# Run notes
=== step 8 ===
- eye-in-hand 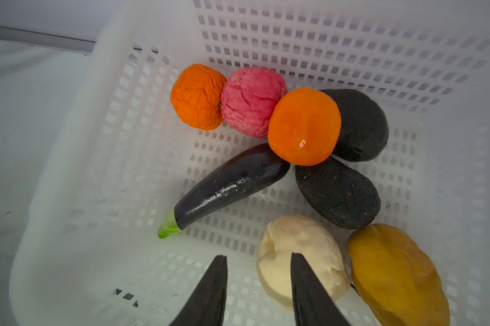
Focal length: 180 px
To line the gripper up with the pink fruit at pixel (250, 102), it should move 0.003m left and 0.055m up.
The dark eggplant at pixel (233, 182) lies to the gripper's left.
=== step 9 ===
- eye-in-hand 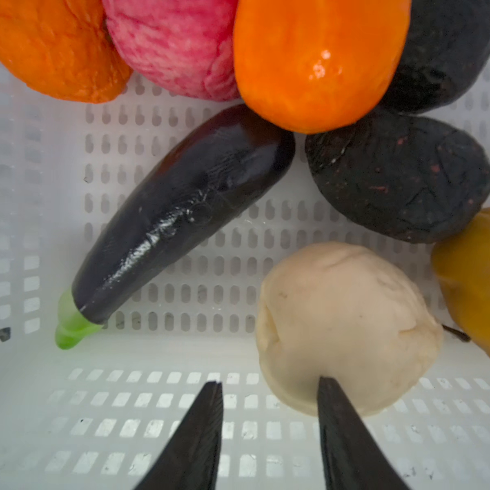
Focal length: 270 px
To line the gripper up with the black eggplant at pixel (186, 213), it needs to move 0.034m left.
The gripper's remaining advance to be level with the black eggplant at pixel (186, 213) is 0.051m.
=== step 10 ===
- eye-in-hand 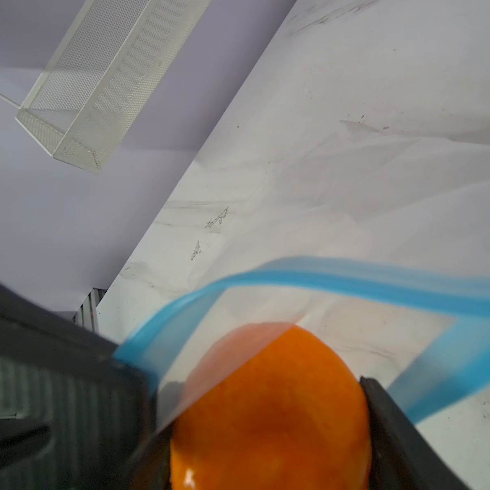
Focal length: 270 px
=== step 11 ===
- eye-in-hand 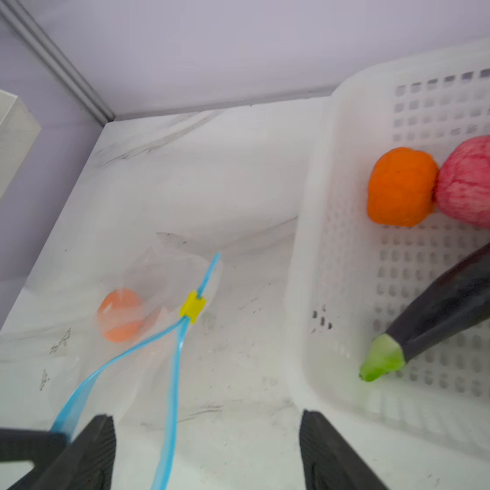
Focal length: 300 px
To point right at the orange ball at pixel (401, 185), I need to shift 0.166m right and 0.026m up.
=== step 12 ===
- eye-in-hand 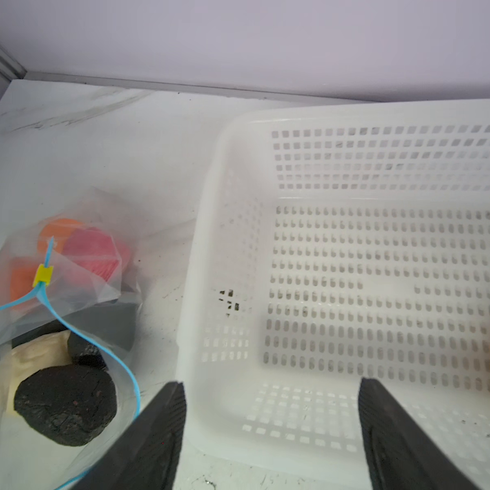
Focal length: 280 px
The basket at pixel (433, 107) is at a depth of 0.235m.
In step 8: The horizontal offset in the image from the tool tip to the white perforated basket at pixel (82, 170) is 0.129m left.
